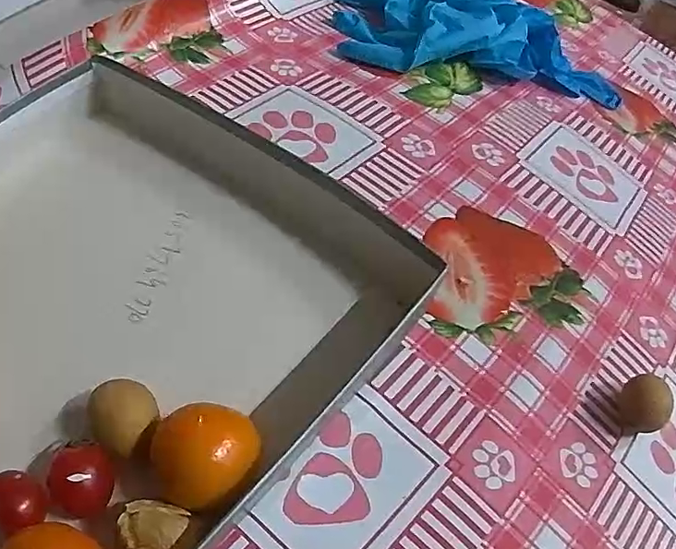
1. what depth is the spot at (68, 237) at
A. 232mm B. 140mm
A
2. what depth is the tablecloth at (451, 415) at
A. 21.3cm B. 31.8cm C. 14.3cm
A
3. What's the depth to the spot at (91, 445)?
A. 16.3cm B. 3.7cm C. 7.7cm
A
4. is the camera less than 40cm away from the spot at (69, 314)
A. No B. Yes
B
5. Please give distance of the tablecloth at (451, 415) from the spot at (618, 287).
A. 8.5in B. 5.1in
B
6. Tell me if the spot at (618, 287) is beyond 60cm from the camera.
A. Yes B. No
B
